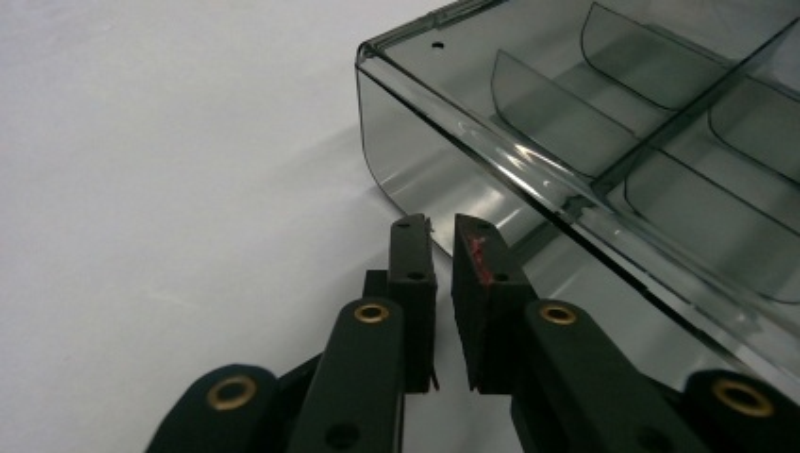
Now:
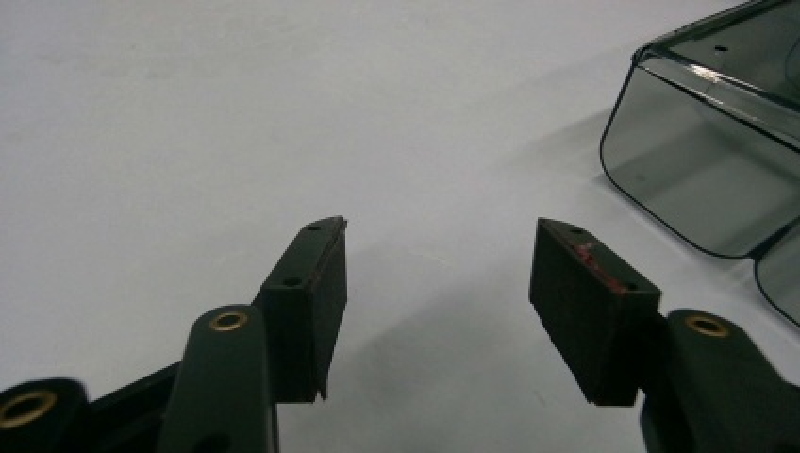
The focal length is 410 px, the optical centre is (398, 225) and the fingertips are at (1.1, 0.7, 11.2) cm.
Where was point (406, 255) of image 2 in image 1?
[144, 303]
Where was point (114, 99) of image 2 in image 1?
out of view
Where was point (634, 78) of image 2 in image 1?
[362, 82]
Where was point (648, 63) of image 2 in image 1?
[367, 64]
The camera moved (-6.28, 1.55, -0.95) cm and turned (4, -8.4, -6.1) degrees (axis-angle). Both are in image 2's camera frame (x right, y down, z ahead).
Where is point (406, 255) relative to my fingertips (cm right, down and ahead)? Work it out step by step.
In image 1: (144, 303)
Lens distortion: small
Corrected for the turn = (144, 303) rotated by (-4, 8.4, 6.1) degrees = (210, 303)
Shift in x = 210 - 406 = -196 px
Pixels from centre = 210 - 398 = -188 px
Depth = (focal length × move right - pixels from centre × move ahead) / shift = (410 × (-6.28) - (-188) × (-0.95)) / (-196) = (-2574.8 - 178.6) / (-196) = -2753.4 / (-196) = 14.0 cm
Right of the camera = (x - centre x) × depth / focal length = (406 - 398) × 14.0 / 410 = 0.3 cm
Down from the camera = (y - centre y) × depth / focal length = (255 - 225) × 14.0 / 410 = 1.0 cm
From the fingertips = (right, down, depth) - fingertips = (0.3, 1.0, 14.0) - (1.1, 0.7, 11.2) = (-0.8, 0.3, 2.8) cm
If I closed now, would that point be between the fingertips? no
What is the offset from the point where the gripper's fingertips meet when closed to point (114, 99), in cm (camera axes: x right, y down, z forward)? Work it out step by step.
In image 1: out of view, so can't triangulate
Estimated depth ≈ 19.6 cm
Right of the camera = (x - centre x) × depth / focal length = (114 - 398) × 19.6 / 410 = -13.6 cm
Down from the camera = (y - centre y) × depth / focal length = (99 - 225) × 19.6 / 410 = -6.0 cm
From the fingertips = (right, down, depth) - fingertips = (-13.6, -6.0, 19.6) - (1.1, 0.7, 11.2) = (-14.7, -6.7, 8.4) cm
If I closed now, would that point be between the fingertips? no
